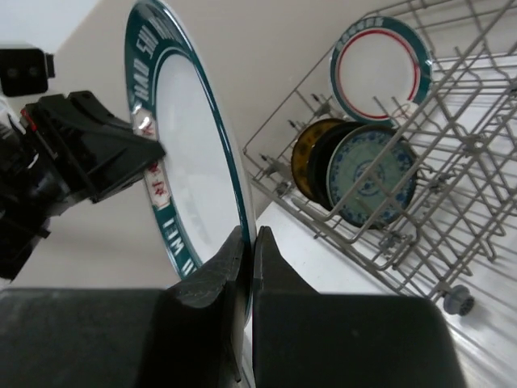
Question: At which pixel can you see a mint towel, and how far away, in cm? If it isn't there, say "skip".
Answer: skip

